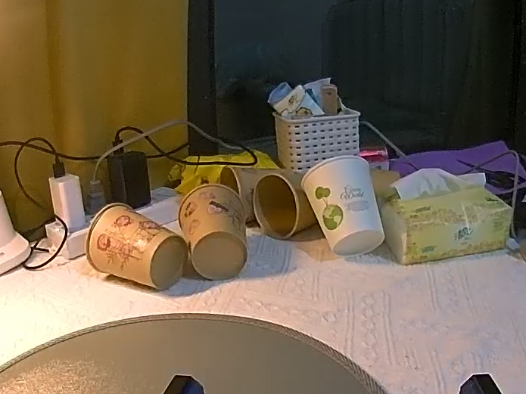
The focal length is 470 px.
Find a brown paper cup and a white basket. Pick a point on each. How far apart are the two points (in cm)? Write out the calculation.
Brown paper cup: pixel (129, 246), depth ~ 39.1 cm
White basket: pixel (309, 140), depth ~ 58.1 cm
Gap in the image plane ~ 20.7 cm
Depth gap = 58.1 - 39.1 = 19.0 cm
Distance = sqrt(gap in the image plane**2 + depth gap**2) = sqrt(20.7**2 + 19.0**2) = 28.1 cm
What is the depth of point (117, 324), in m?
0.353
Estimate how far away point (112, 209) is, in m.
0.418
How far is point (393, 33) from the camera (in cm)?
88.2
